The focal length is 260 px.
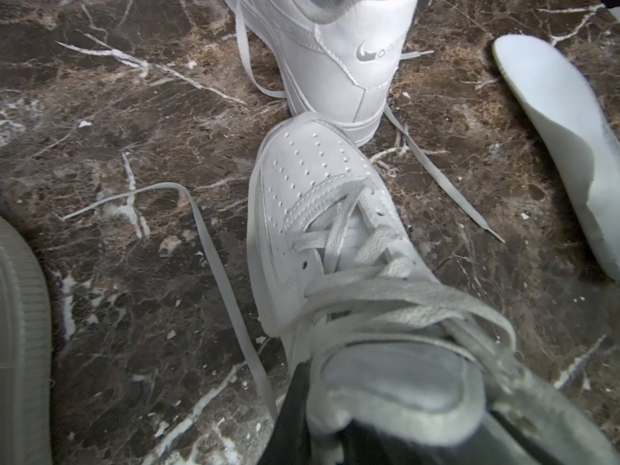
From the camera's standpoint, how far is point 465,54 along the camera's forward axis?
28.6 cm

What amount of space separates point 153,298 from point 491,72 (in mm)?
391

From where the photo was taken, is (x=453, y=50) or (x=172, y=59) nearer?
(x=172, y=59)

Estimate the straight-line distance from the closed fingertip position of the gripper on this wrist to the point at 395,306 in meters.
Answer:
0.037

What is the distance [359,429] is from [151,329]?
0.169m

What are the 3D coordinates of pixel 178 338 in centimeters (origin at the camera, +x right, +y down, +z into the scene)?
(-8.9, 6.7, 18.3)

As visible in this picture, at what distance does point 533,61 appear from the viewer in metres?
0.267

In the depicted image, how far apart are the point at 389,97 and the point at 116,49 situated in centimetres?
25.9

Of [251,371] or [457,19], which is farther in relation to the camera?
[457,19]

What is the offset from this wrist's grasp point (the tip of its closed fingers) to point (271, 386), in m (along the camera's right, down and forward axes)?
(-0.029, 0.049, 0.084)

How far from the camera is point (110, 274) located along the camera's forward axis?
0.621ft

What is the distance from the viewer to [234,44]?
25.5 cm

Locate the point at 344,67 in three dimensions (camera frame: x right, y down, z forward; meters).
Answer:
(0.021, -0.093, 0.154)

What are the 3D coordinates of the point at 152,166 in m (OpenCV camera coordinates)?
(-0.126, -0.050, 0.213)

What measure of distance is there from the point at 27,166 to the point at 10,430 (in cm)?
16.6

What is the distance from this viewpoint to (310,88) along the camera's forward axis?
0.596ft

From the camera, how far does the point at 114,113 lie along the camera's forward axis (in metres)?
0.222

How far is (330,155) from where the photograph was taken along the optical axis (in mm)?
148

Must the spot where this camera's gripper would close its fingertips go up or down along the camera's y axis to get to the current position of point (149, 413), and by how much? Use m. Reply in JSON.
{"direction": "down", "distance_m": 0.059}

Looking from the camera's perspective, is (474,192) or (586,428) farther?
(474,192)

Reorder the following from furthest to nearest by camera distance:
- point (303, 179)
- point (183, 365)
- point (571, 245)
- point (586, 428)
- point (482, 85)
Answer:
point (482, 85) → point (571, 245) → point (183, 365) → point (303, 179) → point (586, 428)

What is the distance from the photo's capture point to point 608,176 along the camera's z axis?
0.740ft

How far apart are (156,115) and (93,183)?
71mm

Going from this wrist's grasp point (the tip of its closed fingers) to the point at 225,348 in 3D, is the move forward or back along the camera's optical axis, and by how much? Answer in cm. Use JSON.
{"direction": "forward", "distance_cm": 8.8}

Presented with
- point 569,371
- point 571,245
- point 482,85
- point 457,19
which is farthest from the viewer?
point 457,19

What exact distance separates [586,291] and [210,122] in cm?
35.9

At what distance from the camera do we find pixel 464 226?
0.228 meters
